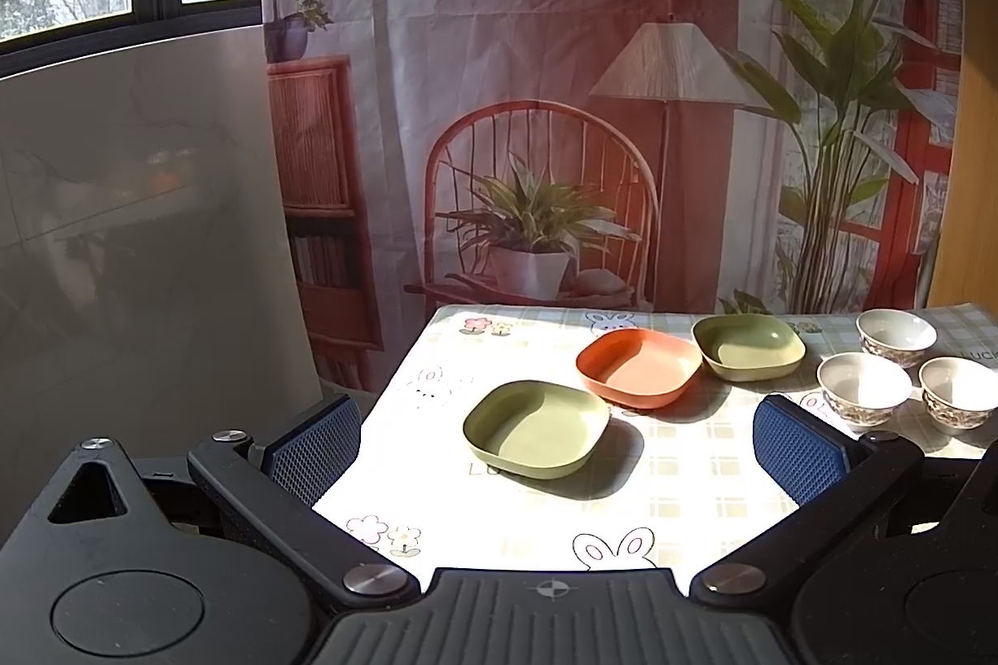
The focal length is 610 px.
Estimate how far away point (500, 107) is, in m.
0.903
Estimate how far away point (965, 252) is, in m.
0.838
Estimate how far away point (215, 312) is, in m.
1.133
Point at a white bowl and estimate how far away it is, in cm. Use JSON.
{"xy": [861, 387], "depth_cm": 61.9}
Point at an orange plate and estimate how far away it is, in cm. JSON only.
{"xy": [635, 368], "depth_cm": 74.3}
